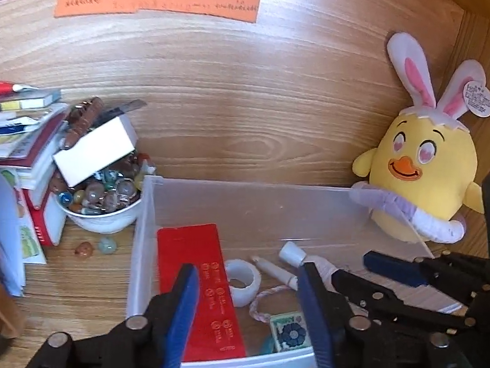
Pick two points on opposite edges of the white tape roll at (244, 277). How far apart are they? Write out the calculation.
Actual size ~ 3.8 cm
Opposite edges: (240, 259), (249, 303)
Size in pixels = sqrt((249 - 240)**2 + (303 - 259)**2) = 45 px
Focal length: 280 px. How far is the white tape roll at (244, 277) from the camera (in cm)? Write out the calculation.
Depth = focal length * actual size / size in pixels = 280 * 3.8 / 45 = 23.6 cm
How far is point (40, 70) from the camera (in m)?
0.20
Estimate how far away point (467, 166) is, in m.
0.25
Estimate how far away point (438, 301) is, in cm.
18.9
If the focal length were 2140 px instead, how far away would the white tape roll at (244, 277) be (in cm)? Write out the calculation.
Depth = focal length * actual size / size in pixels = 2140 * 3.8 / 45 = 180.7 cm
